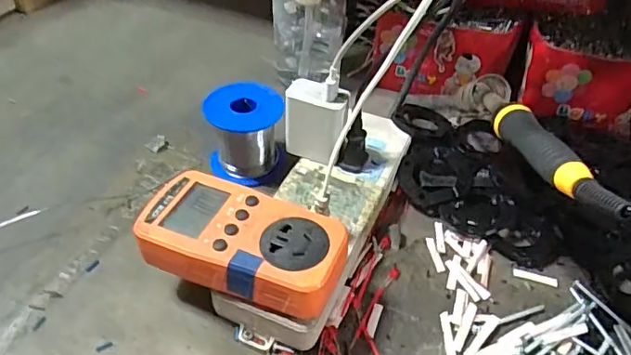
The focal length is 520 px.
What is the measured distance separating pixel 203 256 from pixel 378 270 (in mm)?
139

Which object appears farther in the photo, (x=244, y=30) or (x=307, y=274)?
(x=244, y=30)

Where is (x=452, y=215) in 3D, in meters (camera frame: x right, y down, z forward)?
(0.113, 0.031, 0.432)

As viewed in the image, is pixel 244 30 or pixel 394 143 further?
pixel 244 30

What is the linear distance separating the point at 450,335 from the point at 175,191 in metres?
0.210

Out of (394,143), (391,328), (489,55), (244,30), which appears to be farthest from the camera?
(244,30)

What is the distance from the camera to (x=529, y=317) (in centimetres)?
36.6

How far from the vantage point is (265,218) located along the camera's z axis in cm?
33.7

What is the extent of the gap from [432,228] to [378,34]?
0.808ft

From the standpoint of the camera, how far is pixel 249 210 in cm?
34.2

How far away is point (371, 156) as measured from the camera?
0.451 m

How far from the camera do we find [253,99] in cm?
45.9

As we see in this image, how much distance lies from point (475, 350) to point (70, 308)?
27.7 centimetres

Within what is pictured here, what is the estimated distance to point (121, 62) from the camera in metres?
0.615

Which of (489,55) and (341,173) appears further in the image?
(489,55)

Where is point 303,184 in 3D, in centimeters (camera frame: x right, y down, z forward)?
(-0.9, 0.6, 41.8)

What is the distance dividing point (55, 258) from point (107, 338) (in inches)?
3.44

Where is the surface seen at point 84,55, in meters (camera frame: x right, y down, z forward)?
(-0.280, -0.148, 0.633)

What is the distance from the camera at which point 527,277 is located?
1.302 feet

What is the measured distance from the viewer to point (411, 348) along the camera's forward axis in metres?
0.346

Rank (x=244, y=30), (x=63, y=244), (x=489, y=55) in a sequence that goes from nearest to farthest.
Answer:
1. (x=63, y=244)
2. (x=489, y=55)
3. (x=244, y=30)

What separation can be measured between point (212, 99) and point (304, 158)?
0.095 metres

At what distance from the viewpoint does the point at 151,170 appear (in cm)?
47.6
